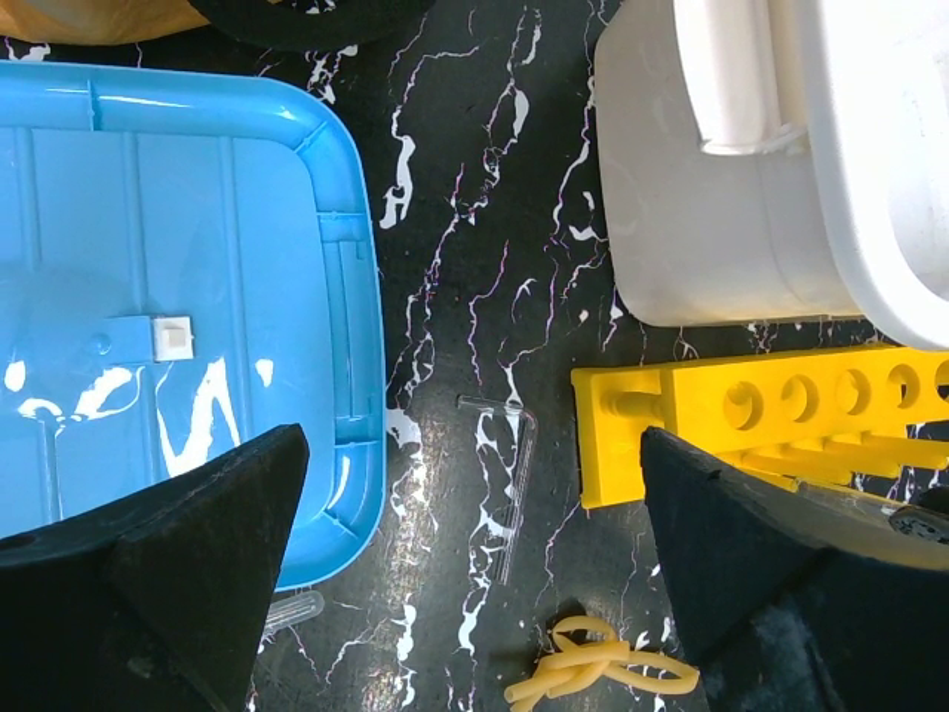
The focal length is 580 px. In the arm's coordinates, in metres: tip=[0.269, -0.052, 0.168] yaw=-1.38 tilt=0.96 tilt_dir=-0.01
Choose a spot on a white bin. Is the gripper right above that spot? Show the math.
White bin: at (782, 193)
Where the gripper would land: (389, 417)
Gap right in the picture ≈ 0.116 m
Gap up in the picture ≈ 0.084 m
Picture right, in the arm's axes = (cos(yaw), sin(yaw)) = (cos(-1.38), sin(-1.38)) = (0.190, -0.982)
Picture up, in the arm's axes = (-sin(yaw), cos(yaw)) = (0.982, 0.190)
Move = gap right * picture right + gap up * picture up = 0.116 * (0.190, -0.982) + 0.084 * (0.982, 0.190) = (0.105, -0.098) m
New position = tip + move = (0.269, -0.052) + (0.105, -0.098) = (0.374, -0.150) m
Distance to move = sqrt(0.105^2 + (-0.098)^2) = 0.144 m
Lined up (within 0.02 m)? 0.144 >= 0.02, so no
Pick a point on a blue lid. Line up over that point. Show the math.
Blue lid: at (189, 288)
Where the gripper would land: (389, 417)
Gap right in the picture ≈ -0.096 m
Gap up in the picture ≈ 0.059 m
Picture right, in the arm's axes = (cos(yaw), sin(yaw)) = (cos(-1.38), sin(-1.38)) = (0.190, -0.982)
Picture up, in the arm's axes = (-sin(yaw), cos(yaw)) = (0.982, 0.190)
Move = gap right * picture right + gap up * picture up = -0.096 * (0.190, -0.982) + 0.059 * (0.982, 0.190) = (0.040, 0.105) m
New position = tip + move = (0.269, -0.052) + (0.040, 0.105) = (0.309, 0.053) m
Distance to move = sqrt(0.040^2 + 0.105^2) = 0.112 m
Lined up before moving (within 0.02 m)? 0.112 >= 0.02, so no
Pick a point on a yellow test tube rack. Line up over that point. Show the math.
Yellow test tube rack: at (819, 416)
Where the gripper would land: (389, 417)
Gap right in the picture ≈ 0.186 m
Gap up in the picture ≈ 0.005 m
Picture right, in the arm's axes = (cos(yaw), sin(yaw)) = (cos(-1.38), sin(-1.38)) = (0.190, -0.982)
Picture up, in the arm's axes = (-sin(yaw), cos(yaw)) = (0.982, 0.190)
Move = gap right * picture right + gap up * picture up = 0.186 * (0.190, -0.982) + 0.005 * (0.982, 0.190) = (0.040, -0.182) m
New position = tip + move = (0.269, -0.052) + (0.040, -0.182) = (0.309, -0.234) m
Distance to move = sqrt(0.040^2 + (-0.182)^2) = 0.186 m
Lined up before moving (within 0.02 m)? 0.186 >= 0.02, so no
